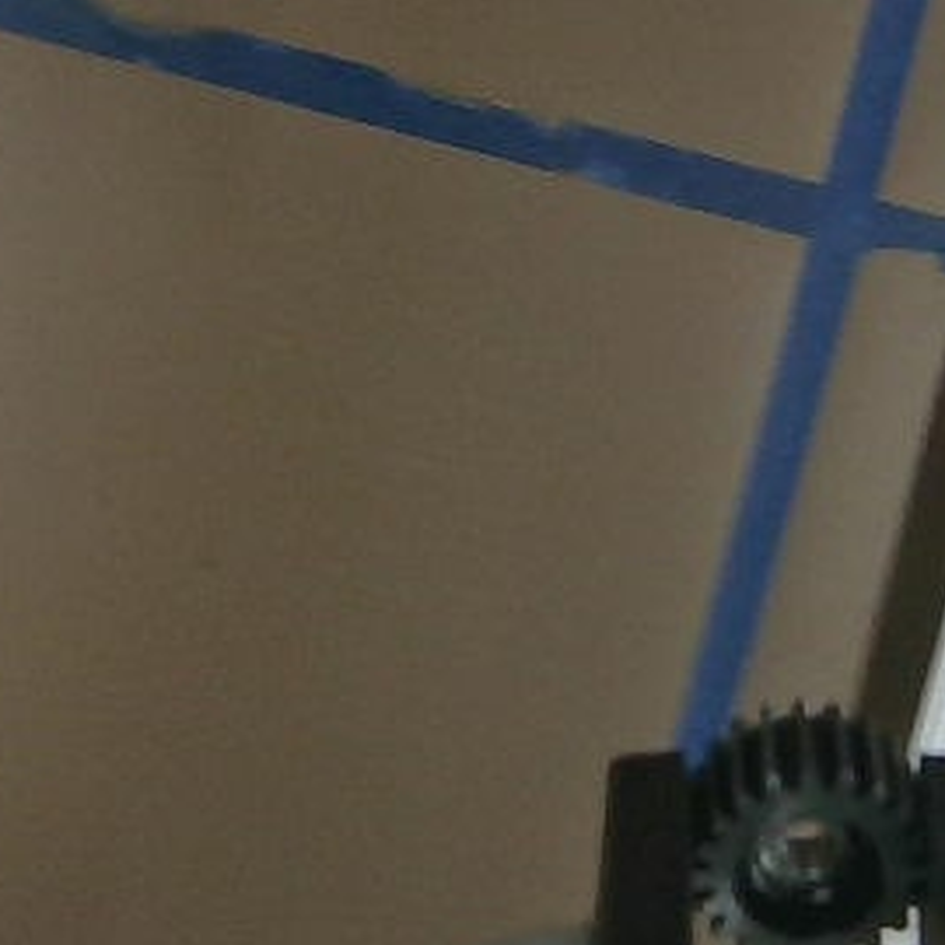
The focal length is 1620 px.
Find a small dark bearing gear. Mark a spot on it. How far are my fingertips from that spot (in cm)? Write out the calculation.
Where the fingertips would meet: pixel (805, 874), depth: about 16.0 cm
Small dark bearing gear: pixel (810, 827), depth: about 14.7 cm
Ahead = object depth - fingertip depth = 14.7 - 16.0 = -1.3 cm
Right of the fingertips: about 0.0 cm
Down from the fingertips: about -0.9 cm
Distance = sqrt(ahead^2 + right^2 + down^2) = sqrt((-1.3)^2 + 0.0^2 + (-0.9)^2) = 1.6 cm
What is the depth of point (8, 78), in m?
0.277
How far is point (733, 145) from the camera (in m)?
0.285
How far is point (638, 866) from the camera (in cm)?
13.6
